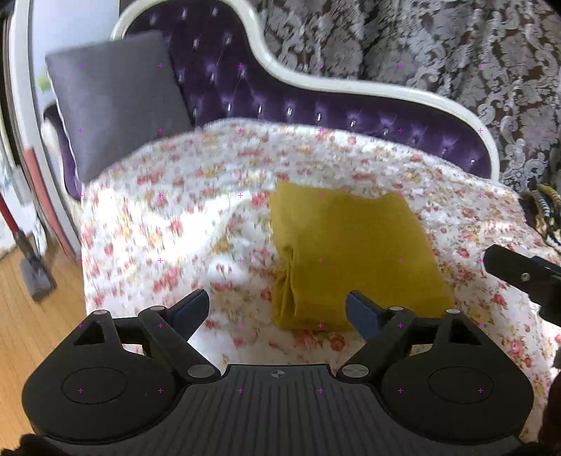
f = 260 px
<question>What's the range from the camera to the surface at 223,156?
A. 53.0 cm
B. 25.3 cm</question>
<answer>A</answer>
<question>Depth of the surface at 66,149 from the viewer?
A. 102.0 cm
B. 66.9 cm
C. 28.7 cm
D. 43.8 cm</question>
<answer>D</answer>
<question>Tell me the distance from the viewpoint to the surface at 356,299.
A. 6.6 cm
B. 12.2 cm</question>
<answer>B</answer>
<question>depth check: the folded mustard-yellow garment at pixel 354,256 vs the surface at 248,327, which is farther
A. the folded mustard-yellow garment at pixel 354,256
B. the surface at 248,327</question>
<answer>A</answer>
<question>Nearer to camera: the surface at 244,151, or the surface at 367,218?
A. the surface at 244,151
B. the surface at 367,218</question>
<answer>B</answer>
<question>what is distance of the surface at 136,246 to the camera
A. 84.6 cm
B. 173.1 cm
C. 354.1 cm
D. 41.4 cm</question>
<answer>D</answer>
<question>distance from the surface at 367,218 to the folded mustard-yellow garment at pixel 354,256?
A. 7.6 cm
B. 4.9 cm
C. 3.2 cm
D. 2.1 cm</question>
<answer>A</answer>
